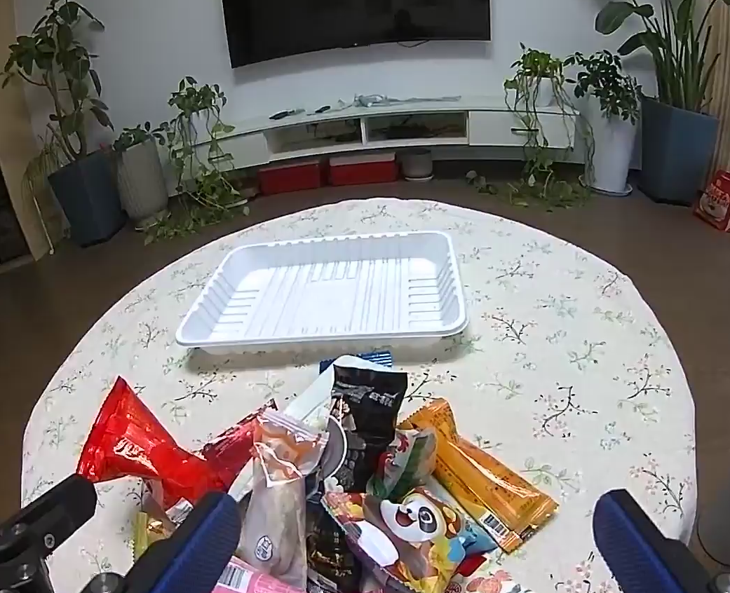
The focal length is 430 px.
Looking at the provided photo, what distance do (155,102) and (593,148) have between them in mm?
2313

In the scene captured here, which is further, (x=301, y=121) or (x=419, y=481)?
(x=301, y=121)

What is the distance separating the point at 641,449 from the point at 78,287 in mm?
2282

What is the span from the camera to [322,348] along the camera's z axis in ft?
1.204

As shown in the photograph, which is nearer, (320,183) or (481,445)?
(481,445)

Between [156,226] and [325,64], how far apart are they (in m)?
1.223

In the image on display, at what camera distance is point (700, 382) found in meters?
0.854

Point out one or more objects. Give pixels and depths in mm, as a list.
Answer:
- panda packet (428, 528): 174 mm
- orange packet (484, 481): 236 mm

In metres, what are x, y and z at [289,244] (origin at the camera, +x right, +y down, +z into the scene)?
(-0.092, -0.065, 0.521)

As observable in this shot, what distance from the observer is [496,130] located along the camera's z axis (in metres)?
1.834

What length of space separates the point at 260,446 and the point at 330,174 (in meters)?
2.097

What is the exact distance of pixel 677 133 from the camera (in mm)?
1529

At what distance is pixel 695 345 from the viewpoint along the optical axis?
0.966m

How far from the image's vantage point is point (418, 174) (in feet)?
7.021

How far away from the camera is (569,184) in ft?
6.037

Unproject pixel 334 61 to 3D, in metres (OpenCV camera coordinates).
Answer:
(-0.190, -1.238, 2.010)

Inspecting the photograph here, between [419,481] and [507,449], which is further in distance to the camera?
[507,449]

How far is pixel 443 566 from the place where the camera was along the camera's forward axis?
0.160 meters
